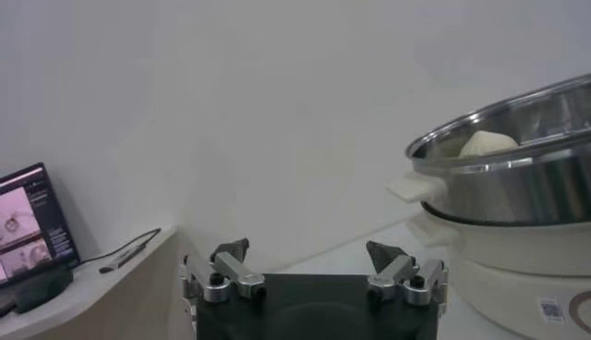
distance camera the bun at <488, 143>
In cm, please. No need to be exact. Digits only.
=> 43
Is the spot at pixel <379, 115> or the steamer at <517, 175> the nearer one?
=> steamer at <517, 175>
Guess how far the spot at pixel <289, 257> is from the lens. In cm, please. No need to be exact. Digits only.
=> 75
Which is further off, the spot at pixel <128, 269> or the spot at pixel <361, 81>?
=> spot at pixel <361, 81>
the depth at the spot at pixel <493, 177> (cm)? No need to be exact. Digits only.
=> 27
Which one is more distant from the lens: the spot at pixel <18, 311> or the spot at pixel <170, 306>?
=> spot at pixel <170, 306>
